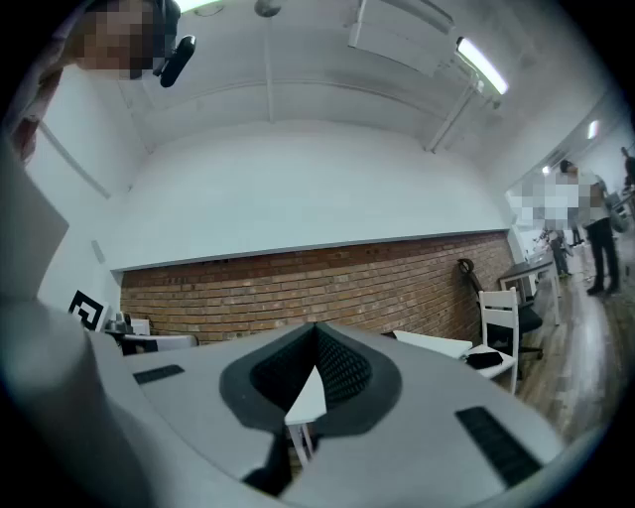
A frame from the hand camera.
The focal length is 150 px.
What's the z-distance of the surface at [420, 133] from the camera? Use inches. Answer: The surface at [420, 133] sits about 68.1 inches away.
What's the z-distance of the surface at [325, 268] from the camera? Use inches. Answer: The surface at [325, 268] sits about 41.9 inches away.
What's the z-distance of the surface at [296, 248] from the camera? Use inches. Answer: The surface at [296, 248] sits about 38.2 inches away.
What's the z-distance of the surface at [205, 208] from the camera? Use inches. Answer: The surface at [205, 208] sits about 37.4 inches away.
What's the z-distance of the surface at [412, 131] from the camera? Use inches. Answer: The surface at [412, 131] sits about 67.4 inches away.
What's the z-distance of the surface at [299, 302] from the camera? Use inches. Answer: The surface at [299, 302] sits about 37.8 inches away.
